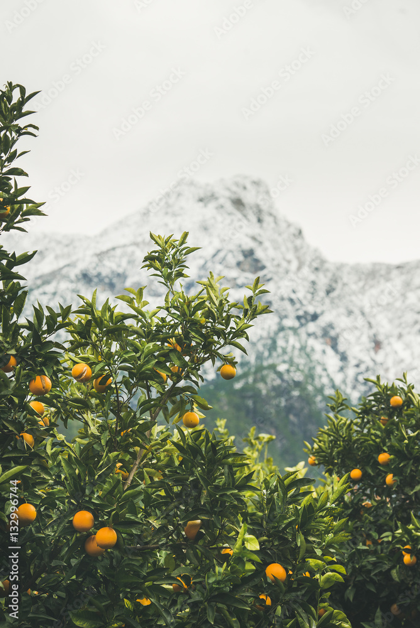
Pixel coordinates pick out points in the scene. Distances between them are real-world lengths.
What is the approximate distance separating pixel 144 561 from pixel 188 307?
1557mm

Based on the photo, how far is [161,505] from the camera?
2861 mm

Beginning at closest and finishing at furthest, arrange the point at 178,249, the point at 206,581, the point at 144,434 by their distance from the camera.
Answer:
the point at 206,581 < the point at 144,434 < the point at 178,249

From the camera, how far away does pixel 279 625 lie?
261cm

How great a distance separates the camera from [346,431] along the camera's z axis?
573 cm

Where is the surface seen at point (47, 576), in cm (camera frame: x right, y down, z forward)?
(-92, 149, 260)

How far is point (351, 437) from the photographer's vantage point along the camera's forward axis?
18.7 feet

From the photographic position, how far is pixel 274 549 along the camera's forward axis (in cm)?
279

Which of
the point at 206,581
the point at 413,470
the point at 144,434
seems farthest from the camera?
the point at 413,470

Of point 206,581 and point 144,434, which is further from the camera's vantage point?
point 144,434

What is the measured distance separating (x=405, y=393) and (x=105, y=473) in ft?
14.0

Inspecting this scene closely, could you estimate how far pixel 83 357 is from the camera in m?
2.92

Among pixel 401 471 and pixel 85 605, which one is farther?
pixel 401 471

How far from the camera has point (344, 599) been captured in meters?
4.83

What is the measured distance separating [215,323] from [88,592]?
1762mm

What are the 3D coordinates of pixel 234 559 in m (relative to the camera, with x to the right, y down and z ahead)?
(0.13, 1.31, 2.44)

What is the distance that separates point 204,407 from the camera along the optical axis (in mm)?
3115

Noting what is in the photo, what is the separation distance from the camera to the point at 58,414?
323 centimetres

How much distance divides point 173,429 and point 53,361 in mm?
2074

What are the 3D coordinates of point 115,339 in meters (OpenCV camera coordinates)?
(-0.63, 0.17, 3.06)

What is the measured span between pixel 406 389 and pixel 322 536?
3358mm

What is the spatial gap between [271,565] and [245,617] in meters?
0.30
